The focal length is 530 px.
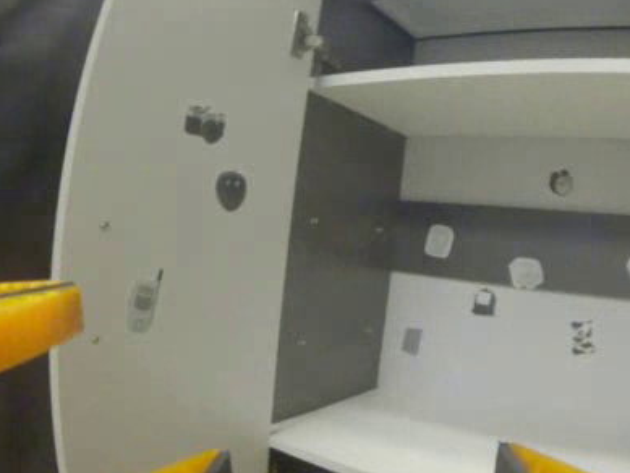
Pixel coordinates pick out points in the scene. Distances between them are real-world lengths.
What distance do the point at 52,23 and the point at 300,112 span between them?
554 mm

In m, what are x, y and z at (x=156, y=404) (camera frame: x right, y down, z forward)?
(-0.136, 0.158, 0.398)

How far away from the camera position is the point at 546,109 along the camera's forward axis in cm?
50.0

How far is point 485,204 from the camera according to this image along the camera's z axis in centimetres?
68.4

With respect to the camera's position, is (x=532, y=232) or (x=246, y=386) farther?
(x=532, y=232)

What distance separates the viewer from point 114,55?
33.4 centimetres

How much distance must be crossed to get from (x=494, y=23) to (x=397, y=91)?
0.790ft

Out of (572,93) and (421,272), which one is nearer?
(572,93)

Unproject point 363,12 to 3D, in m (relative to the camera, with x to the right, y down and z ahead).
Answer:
(0.058, -0.336, 0.619)

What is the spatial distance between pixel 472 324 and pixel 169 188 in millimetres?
479

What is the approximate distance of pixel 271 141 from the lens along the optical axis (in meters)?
0.497

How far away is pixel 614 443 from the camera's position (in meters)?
0.535

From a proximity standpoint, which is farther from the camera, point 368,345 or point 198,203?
point 368,345

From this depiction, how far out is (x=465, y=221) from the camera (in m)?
0.701

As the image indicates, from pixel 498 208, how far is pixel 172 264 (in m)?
0.459

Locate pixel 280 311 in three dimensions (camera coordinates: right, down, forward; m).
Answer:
(-0.039, 0.095, 0.565)

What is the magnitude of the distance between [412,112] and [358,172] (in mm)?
114

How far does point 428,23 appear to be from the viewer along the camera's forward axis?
0.670m

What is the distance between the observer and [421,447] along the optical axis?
0.536 meters

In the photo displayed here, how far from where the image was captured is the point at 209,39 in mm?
410

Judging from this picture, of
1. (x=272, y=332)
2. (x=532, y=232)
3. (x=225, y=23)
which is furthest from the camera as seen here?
(x=532, y=232)

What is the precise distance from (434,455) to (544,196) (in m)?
0.397

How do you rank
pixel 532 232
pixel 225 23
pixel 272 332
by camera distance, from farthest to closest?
pixel 532 232, pixel 272 332, pixel 225 23
